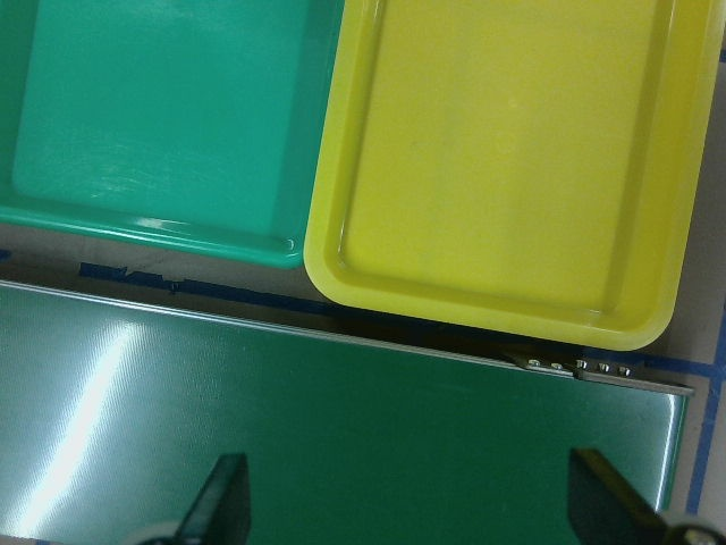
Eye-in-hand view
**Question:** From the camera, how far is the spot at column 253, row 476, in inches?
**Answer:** 12.6in or so.

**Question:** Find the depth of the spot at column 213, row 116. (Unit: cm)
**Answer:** 37.9cm.

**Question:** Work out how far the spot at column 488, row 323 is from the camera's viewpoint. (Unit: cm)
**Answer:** Depth: 36.3cm.

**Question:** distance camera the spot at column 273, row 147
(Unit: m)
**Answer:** Somewhere near 0.381m.

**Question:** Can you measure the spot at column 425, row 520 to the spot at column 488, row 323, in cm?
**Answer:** Somewhere around 13.3cm.

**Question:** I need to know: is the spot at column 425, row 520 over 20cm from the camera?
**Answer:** Yes

